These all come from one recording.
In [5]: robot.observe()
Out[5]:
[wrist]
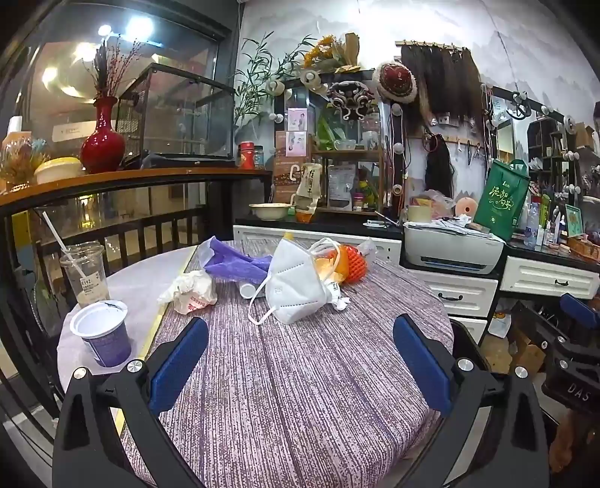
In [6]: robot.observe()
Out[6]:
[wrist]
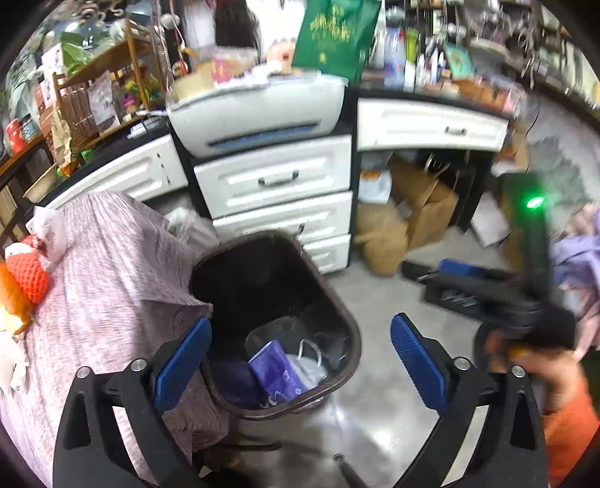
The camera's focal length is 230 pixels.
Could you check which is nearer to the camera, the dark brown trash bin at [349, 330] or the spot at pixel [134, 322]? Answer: the spot at pixel [134, 322]
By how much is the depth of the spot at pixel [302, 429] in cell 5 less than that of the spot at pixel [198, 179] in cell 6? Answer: 38.1 centimetres
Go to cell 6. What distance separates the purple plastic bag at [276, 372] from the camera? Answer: about 44.2 centimetres
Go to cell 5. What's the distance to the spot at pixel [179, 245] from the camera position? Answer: about 148.2 centimetres
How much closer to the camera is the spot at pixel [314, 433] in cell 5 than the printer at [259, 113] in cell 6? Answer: 27.8 centimetres
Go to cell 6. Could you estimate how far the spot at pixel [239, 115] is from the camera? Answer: about 42.2 centimetres
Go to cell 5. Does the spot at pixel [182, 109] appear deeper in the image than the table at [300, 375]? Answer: yes
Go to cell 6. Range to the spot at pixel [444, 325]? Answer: about 75.7 centimetres
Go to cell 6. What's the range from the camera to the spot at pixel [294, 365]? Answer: about 43.0 centimetres
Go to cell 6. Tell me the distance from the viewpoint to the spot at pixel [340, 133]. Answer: about 55.1 centimetres
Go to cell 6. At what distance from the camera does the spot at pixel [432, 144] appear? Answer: about 61.2 centimetres
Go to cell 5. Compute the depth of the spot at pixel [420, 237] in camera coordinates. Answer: about 74.3 centimetres
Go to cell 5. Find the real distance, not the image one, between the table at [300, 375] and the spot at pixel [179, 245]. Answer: about 153.6 centimetres
